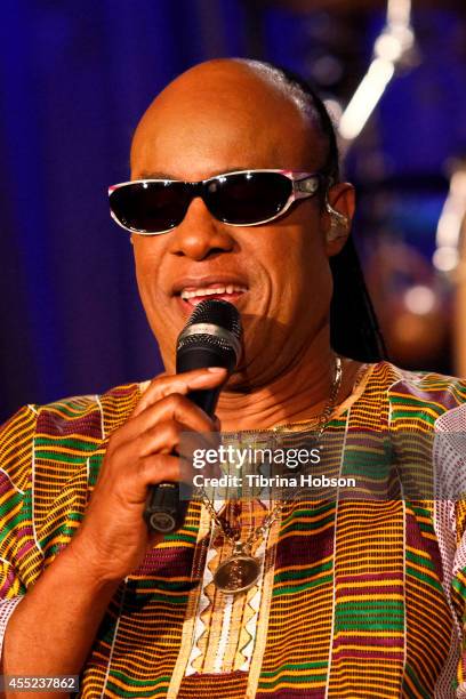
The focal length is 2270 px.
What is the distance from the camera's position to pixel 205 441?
2.84 metres

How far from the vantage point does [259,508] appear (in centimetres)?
374

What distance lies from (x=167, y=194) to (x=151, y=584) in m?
0.66

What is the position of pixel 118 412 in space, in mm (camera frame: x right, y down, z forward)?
(-212, 117, 4195)

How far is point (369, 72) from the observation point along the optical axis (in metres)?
9.44

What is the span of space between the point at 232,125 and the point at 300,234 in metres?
0.24

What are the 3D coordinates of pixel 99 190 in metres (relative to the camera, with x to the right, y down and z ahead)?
(-0.41, -0.49, 6.96)

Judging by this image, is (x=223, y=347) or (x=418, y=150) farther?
(x=418, y=150)

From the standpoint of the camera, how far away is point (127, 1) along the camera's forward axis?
7145 millimetres

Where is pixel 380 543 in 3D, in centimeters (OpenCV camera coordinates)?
(23, 30, 350)

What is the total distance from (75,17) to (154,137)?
9.50 feet

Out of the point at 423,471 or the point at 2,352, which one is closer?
the point at 423,471

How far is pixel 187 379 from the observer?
2.90 m

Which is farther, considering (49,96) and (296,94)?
(49,96)

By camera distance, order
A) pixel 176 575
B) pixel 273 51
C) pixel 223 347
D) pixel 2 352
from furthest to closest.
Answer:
pixel 273 51 → pixel 2 352 → pixel 176 575 → pixel 223 347

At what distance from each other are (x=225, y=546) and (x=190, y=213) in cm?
56

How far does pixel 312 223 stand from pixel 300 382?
0.29 m

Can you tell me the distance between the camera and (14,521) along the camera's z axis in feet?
12.8

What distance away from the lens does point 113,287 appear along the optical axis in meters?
7.12

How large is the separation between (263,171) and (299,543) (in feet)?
2.08

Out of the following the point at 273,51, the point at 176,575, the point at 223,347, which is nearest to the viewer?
the point at 223,347

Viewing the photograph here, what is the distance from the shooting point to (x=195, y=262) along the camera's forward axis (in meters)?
3.76

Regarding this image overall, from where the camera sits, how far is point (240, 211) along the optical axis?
3775 millimetres
